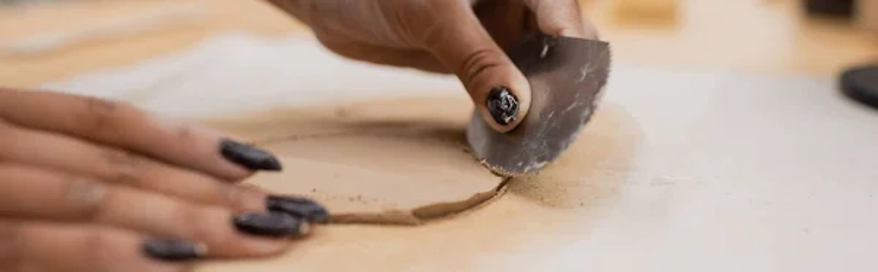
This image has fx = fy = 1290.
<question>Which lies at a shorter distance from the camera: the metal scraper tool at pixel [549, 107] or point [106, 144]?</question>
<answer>Point [106, 144]</answer>
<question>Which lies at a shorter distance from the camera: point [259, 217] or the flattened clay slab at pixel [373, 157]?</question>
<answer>Point [259, 217]</answer>
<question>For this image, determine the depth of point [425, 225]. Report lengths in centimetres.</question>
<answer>44.4cm</answer>
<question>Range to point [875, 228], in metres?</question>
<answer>0.444m</answer>
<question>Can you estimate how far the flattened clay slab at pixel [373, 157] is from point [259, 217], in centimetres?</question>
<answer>10.6cm</answer>
